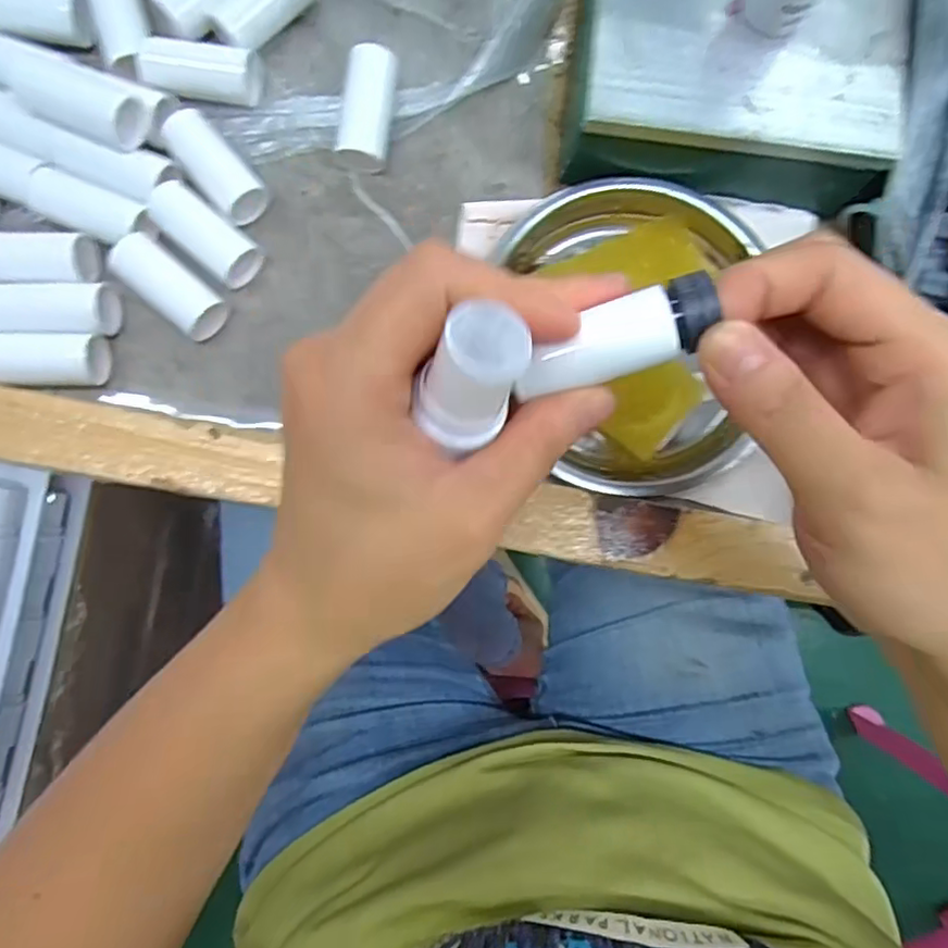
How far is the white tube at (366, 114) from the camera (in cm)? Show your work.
Edges: (375, 43), (356, 169)
Physical size ≈ 5.5 cm
Size in the image = √((375 - 356)² + (169 - 43)²) = 127 px
Focal length ≈ 650 px
Depth = focal length · physical size / size in the image = 650 · 5.5 / 127 = 28.1 cm
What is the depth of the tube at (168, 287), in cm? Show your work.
Edges: (116, 242), (221, 330)
Physical size ≈ 5.7 cm
Size in the image = √((221 - 116)² + (330 - 242)²) = 137 px
Depth = focal length · physical size / size in the image = 650 · 5.7 / 137 = 27.0 cm
